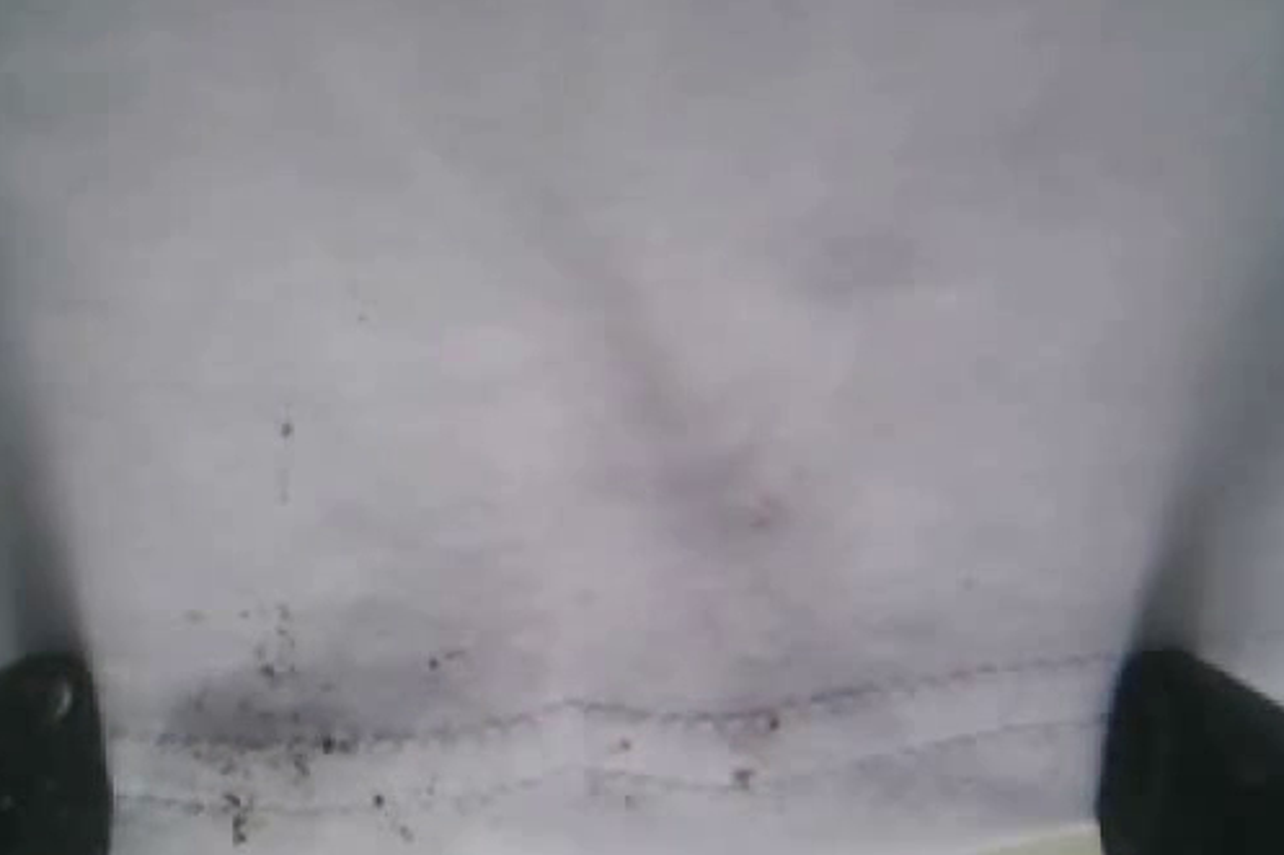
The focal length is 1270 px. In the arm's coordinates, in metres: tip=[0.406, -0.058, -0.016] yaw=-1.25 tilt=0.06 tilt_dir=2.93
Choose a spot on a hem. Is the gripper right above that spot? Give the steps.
Hem: pixel (631, 742)
Where the gripper would land: (617, 740)
Error right in the picture ≈ 0.001 m
Error up in the picture ≈ 0.000 m
Picture right, in the arm's axes = (cos(yaw), sin(yaw)) = (cos(-1.25), sin(-1.25)) = (0.315, -0.949)
Picture up, in the arm's axes = (-sin(yaw), cos(yaw)) = (0.949, 0.315)
Move = error right × picture right + error up × picture up = 0.001 × (0.315, -0.949) + 0.000 × (0.949, 0.315) = (0.000, -0.001) m
New position = tip + move = (0.406, -0.058) + (0.000, -0.001) = (0.406, -0.059) m
Length of the move = √(0.000² + (-0.001)²) = 0.001 m
Lined up (within 0.02 m)? 0.001 < 0.02, so yes
